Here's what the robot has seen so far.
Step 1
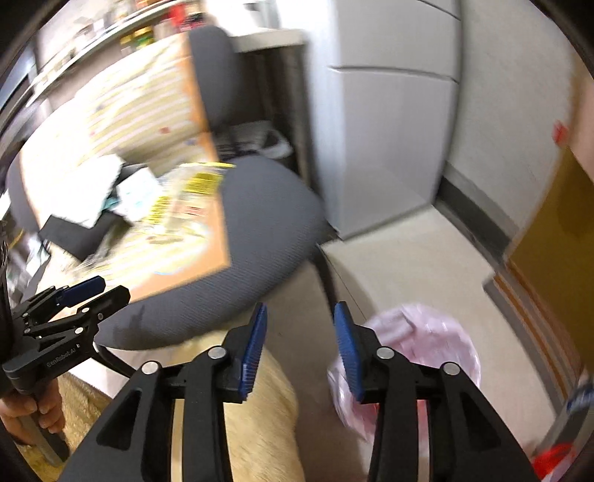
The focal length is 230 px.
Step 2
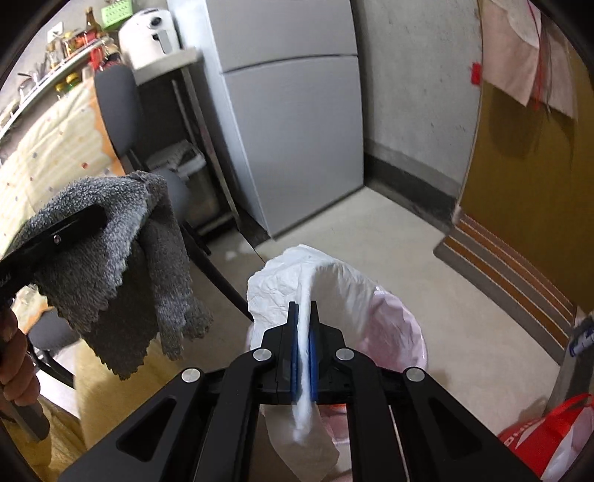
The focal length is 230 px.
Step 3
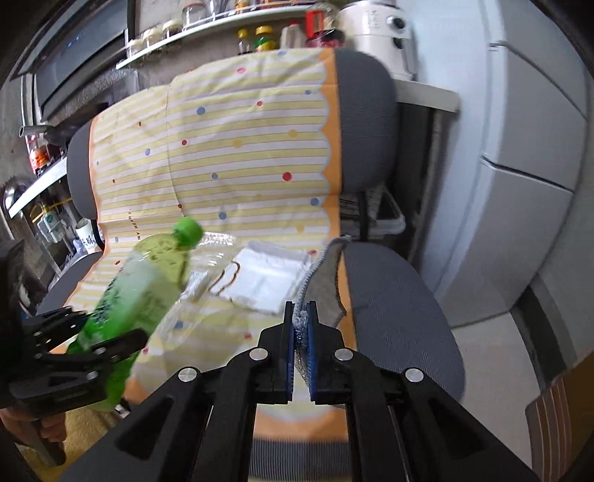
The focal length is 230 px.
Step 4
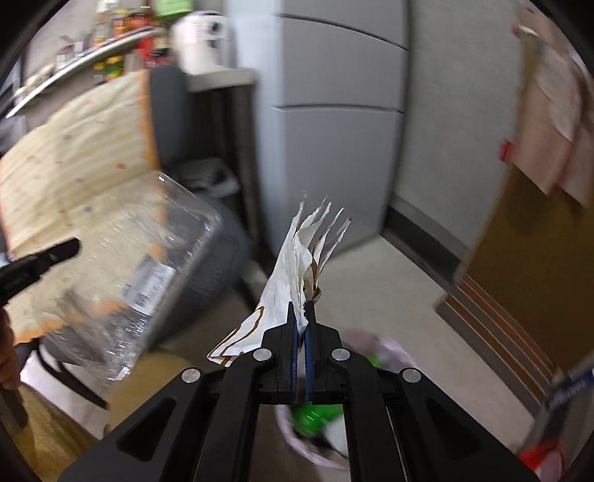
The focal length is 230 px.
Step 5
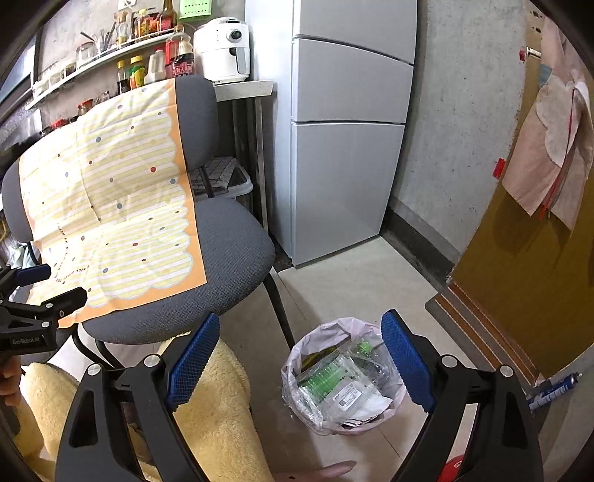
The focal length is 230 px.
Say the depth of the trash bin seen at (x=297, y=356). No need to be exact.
Looks like 45 centimeters.
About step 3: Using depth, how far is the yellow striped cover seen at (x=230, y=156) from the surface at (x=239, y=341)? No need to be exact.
The distance is about 28 centimeters.
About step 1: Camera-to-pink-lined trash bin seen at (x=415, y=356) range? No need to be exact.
The pink-lined trash bin seen at (x=415, y=356) sits about 42 centimeters away.
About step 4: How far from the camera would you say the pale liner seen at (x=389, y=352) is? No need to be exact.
The depth is 39 centimeters.
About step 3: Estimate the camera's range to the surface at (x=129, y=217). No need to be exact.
About 41 centimeters.
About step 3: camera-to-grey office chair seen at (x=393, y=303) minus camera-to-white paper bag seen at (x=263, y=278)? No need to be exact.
Around -6 centimeters, I think.
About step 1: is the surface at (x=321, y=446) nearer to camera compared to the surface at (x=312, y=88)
yep
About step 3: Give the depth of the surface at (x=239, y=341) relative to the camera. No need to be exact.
I'd estimate 26 centimeters.
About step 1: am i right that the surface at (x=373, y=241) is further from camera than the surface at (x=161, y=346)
yep
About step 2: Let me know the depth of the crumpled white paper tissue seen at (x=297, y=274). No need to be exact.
Approximately 13 centimeters.
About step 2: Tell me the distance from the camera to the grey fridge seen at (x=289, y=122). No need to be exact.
Estimated at 61 centimeters.
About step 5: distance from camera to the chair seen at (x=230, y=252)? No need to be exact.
40 centimeters from the camera.
